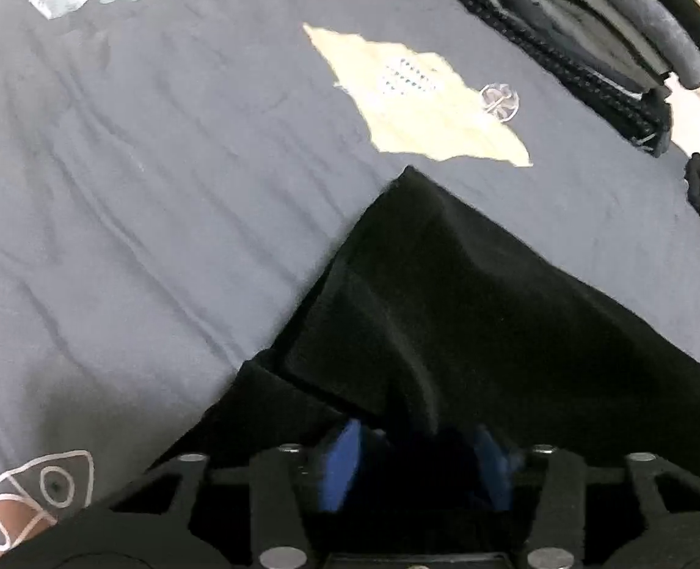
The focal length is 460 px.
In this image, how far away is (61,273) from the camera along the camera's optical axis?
0.605ft

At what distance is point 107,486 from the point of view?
0.15 meters

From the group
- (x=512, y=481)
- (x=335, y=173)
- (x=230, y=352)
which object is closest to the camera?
(x=512, y=481)

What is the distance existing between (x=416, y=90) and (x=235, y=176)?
0.23 meters

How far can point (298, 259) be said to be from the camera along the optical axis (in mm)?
241

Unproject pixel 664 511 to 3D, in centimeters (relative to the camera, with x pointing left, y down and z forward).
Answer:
(-5.5, 4.1, 5.9)

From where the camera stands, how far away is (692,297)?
0.41 metres

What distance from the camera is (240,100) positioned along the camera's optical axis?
0.29 metres

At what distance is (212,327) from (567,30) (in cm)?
68.4

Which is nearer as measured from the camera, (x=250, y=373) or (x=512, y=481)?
(x=512, y=481)

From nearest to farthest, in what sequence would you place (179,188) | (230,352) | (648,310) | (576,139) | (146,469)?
1. (146,469)
2. (230,352)
3. (179,188)
4. (648,310)
5. (576,139)

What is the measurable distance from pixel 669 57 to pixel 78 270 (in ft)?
2.38

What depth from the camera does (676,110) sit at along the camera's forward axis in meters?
1.23

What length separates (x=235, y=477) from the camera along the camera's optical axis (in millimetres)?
87

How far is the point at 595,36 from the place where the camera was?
559mm

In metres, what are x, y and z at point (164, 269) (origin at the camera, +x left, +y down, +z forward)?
(0.090, -0.008, 0.208)

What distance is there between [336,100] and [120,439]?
0.921ft

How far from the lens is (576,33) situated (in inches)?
22.40

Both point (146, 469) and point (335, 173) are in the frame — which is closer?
point (146, 469)

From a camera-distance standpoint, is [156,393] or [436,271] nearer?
[156,393]

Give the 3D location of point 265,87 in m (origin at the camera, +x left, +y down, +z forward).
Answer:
(0.065, -0.144, 0.310)

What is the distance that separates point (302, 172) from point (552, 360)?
190mm

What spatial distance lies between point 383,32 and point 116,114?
0.32 meters
